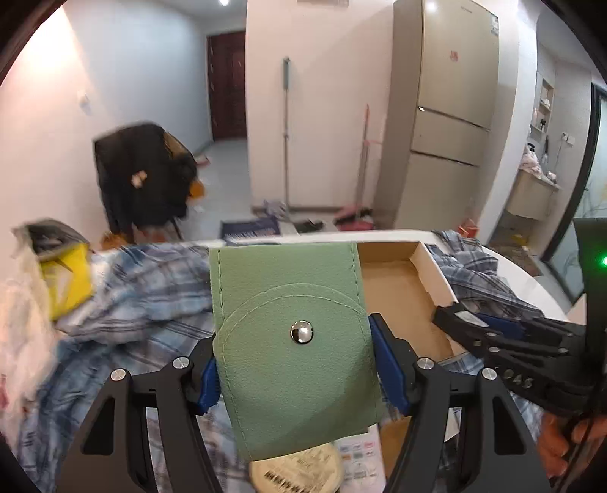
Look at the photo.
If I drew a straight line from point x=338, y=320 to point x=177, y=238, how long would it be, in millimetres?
Looks like 1733mm.
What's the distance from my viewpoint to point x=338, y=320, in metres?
Point x=338, y=320 sits about 0.096m away.
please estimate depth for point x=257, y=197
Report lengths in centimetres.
Somewhere near 172.4cm.
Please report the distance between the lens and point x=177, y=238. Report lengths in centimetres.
Roughly 154.3cm.
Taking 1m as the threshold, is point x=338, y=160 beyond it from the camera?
yes
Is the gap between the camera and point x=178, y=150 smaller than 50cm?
no
